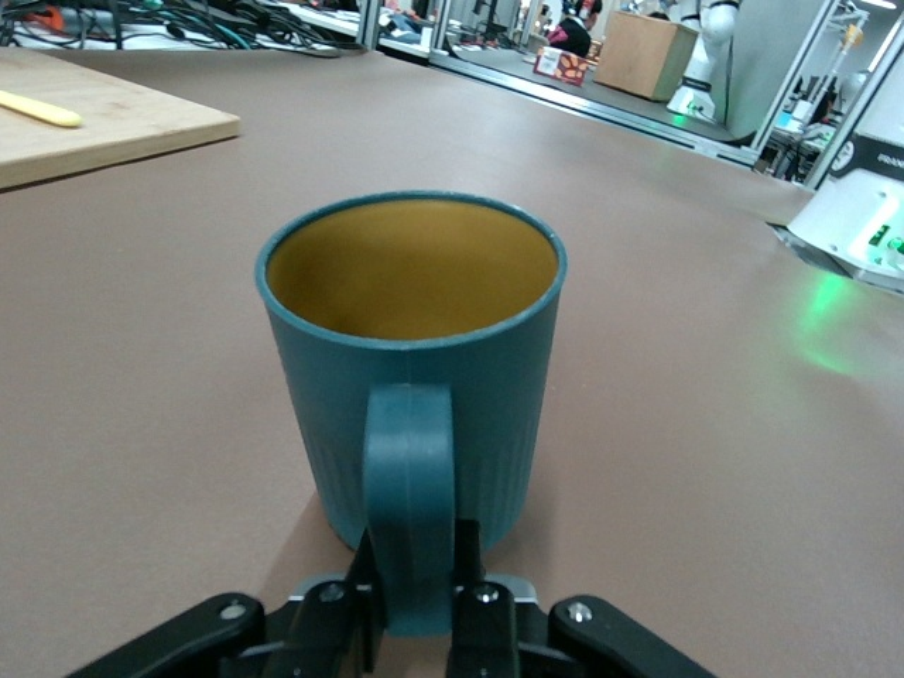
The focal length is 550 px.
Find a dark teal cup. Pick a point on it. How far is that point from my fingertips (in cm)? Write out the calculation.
Where the fingertips would meet: at (422, 552), depth: about 16.4 cm
Dark teal cup: at (413, 300), depth: about 19.3 cm
Ahead = object depth - fingertip depth = 19.3 - 16.4 = 2.9 cm
Right of the fingertips: about -0.5 cm
Down from the fingertips: about -7.8 cm
Total distance = sqrt(ahead^2 + right^2 + down^2) = sqrt(2.9^2 + (-0.5)^2 + (-7.8)^2) = 8.3 cm
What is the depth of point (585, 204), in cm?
64.3
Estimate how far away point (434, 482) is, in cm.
11.1
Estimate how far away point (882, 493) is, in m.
0.280
